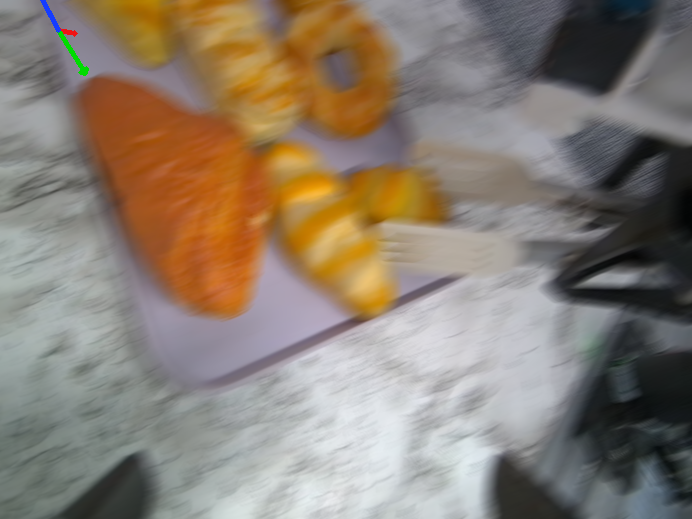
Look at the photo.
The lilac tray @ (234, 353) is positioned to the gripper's left.
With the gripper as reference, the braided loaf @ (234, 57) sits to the left.
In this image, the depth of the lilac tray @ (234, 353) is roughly 20 cm.
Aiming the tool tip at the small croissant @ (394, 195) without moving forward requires 6 cm to the right and 2 cm up.
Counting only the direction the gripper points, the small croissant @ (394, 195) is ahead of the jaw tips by 18 cm.
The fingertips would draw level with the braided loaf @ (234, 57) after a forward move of 19 cm.
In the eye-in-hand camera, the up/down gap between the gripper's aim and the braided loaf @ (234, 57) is 10 cm up.
